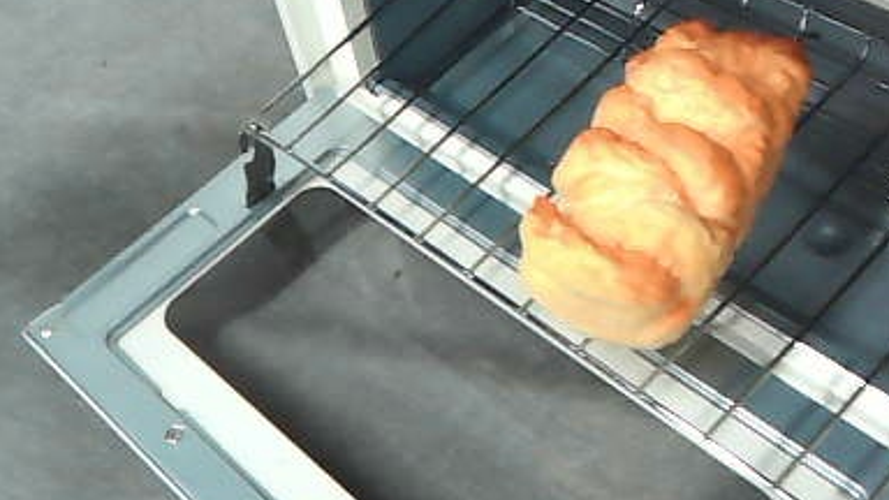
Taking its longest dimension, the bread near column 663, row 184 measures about 11 centimetres.
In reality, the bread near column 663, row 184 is 5 centimetres wide.
